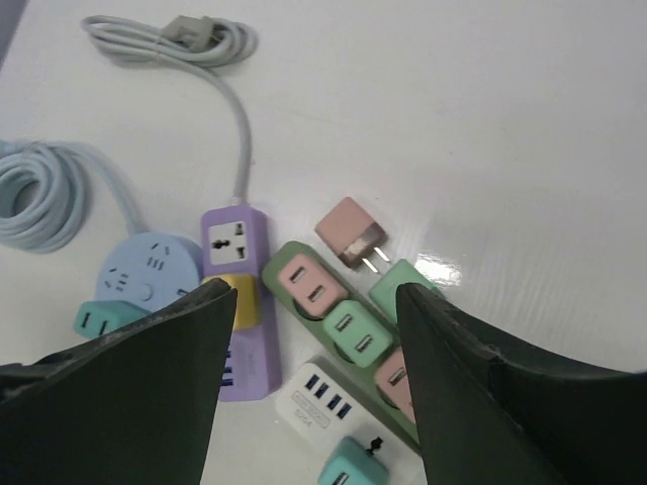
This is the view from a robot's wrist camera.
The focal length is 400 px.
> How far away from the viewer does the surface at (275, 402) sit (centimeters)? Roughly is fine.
30 centimeters
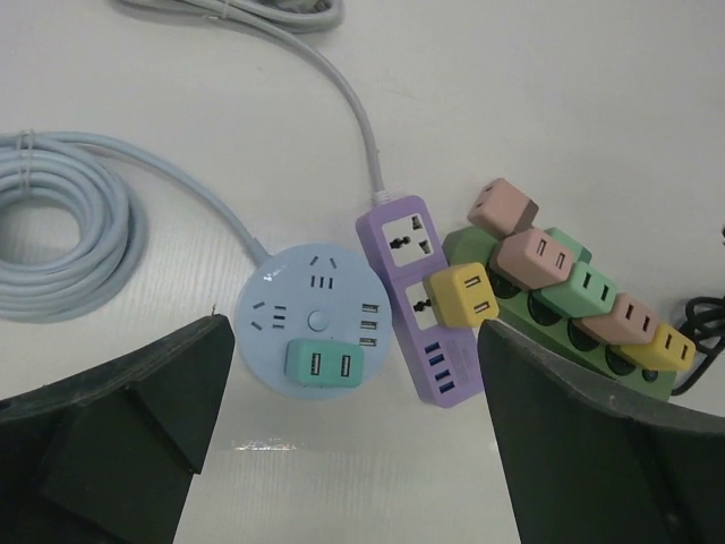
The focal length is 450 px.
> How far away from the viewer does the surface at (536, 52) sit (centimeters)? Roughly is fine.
43 centimeters
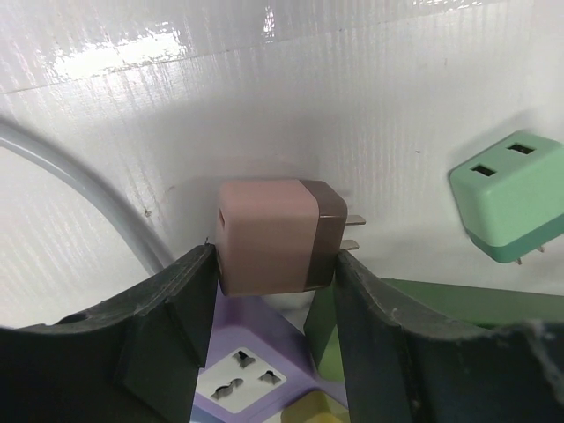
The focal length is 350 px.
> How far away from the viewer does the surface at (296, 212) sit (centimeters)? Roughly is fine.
12 centimeters
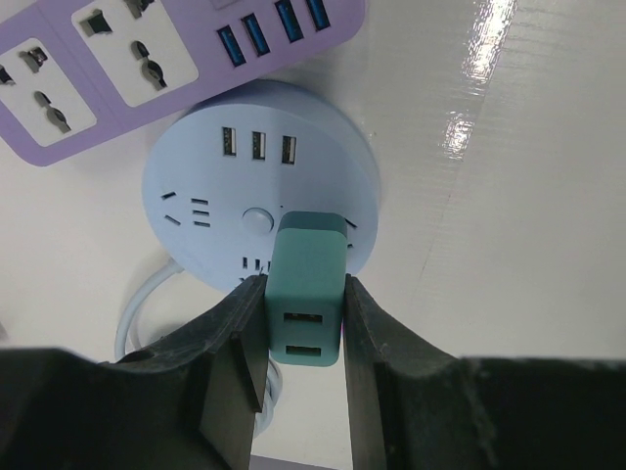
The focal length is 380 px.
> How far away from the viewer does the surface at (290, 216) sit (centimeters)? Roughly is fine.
15 centimeters
